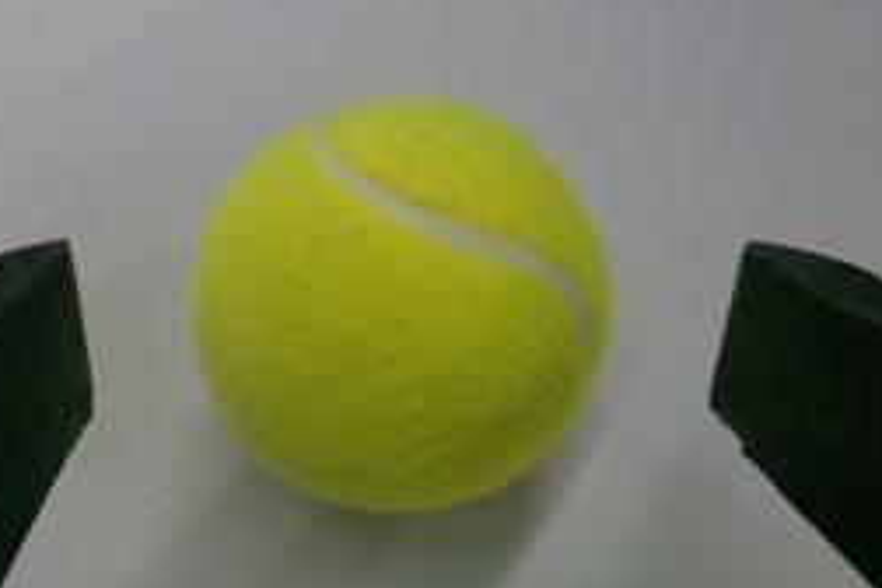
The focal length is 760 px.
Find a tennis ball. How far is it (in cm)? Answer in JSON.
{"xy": [400, 306], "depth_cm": 9.4}
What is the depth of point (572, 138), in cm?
19.2
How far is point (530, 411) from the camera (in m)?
0.10
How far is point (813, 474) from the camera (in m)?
0.08
